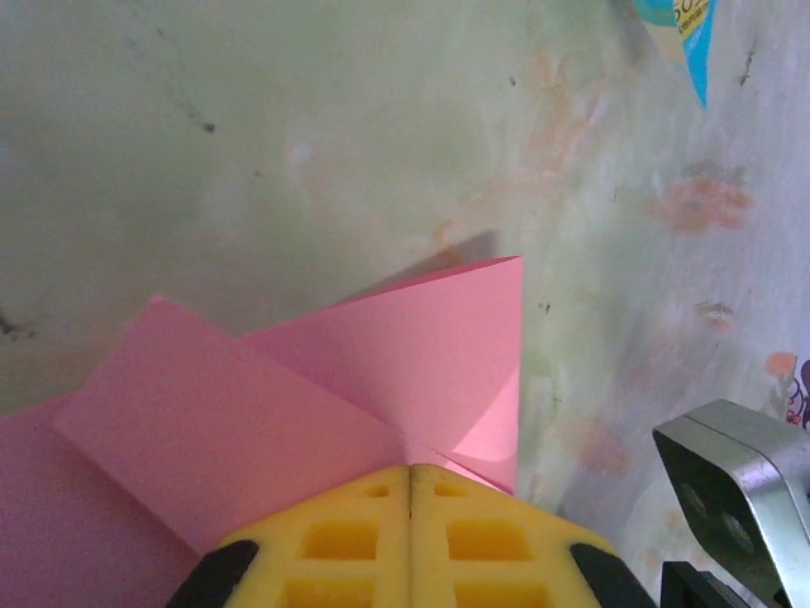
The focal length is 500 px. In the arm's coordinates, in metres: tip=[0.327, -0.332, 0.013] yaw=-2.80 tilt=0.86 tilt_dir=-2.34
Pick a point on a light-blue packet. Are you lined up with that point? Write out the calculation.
Light-blue packet: pixel (679, 24)
Where the gripper would land if lowered vertically: (410, 459)
Gap right in the image ≈ 0.063 m
Gap up in the image ≈ 0.088 m
Image right, in the arm's axes = (cos(yaw), sin(yaw)) = (cos(-2.80), sin(-2.80)) = (-0.942, -0.335)
Image up, in the arm's axes = (-sin(yaw), cos(yaw)) = (0.335, -0.942)
Move = gap right × image right + gap up × image up = 0.063 × (-0.942, -0.335) + 0.088 × (0.335, -0.942) = (-0.030, -0.104) m
New position = tip + move = (0.327, -0.332) + (-0.030, -0.104) = (0.297, -0.436) m
Length of the move = √((-0.030)² + (-0.104)²) = 0.108 m
Lined up (within 0.02 m)? 0.108 ≥ 0.02, so no
